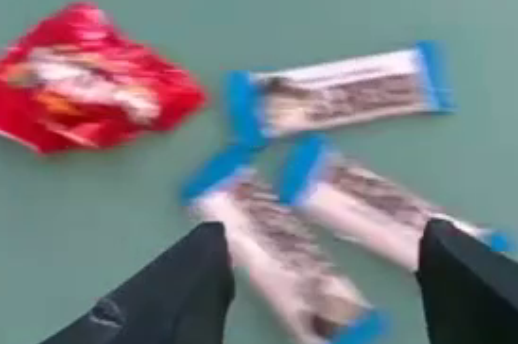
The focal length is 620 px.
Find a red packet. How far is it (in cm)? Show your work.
Position in the image: (78, 78)
Opposite edges: (27, 30), (117, 145)
Size in the image = √((117 - 27)² + (145 - 30)²) = 146 px
Physical size ≈ 6.2 cm
Depth = focal length × physical size / size in the image = 620 × 6.2 / 146 = 26.3 cm
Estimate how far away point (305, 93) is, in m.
0.261
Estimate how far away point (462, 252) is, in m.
0.092
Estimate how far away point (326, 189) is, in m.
0.249
